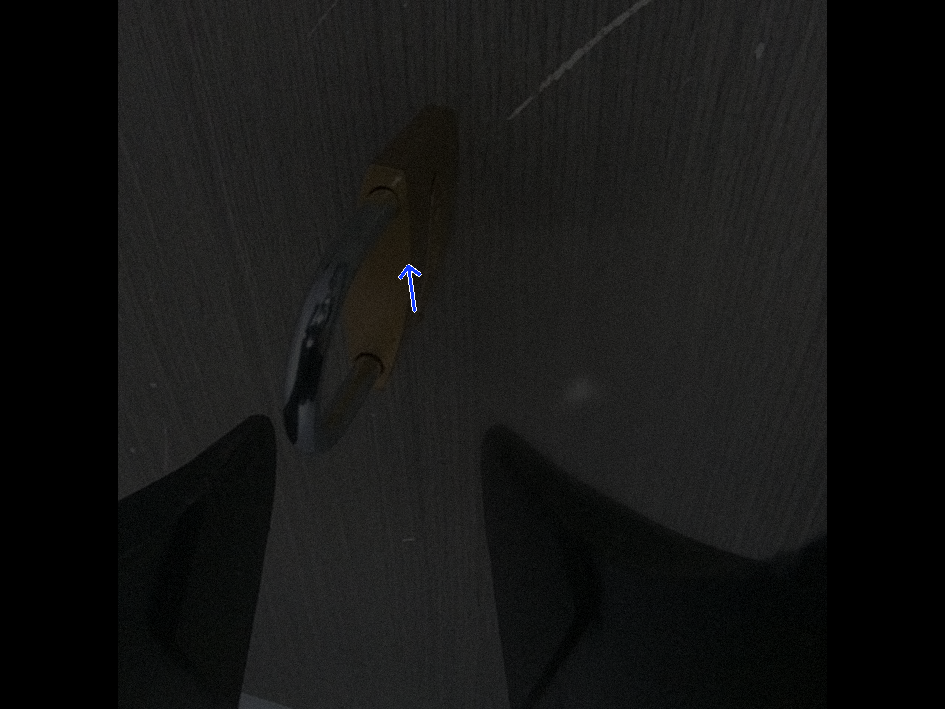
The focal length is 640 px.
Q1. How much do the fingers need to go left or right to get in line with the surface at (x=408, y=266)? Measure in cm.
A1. 0.9 cm right

